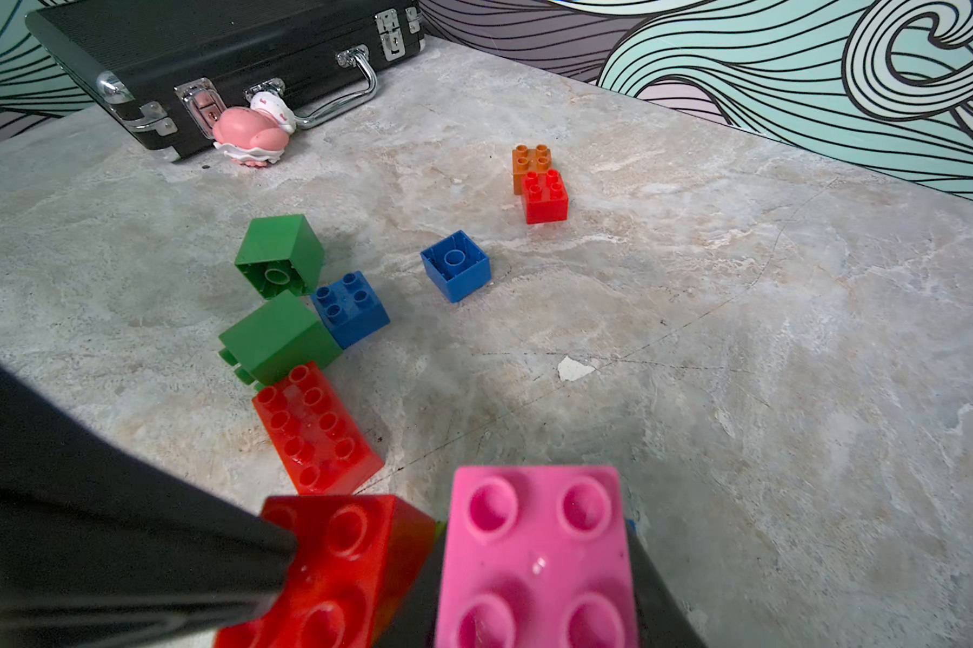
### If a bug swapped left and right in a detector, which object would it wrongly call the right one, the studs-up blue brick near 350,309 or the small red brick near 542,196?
the studs-up blue brick

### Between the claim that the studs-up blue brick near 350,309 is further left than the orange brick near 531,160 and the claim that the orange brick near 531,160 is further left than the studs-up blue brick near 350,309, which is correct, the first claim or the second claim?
the first claim

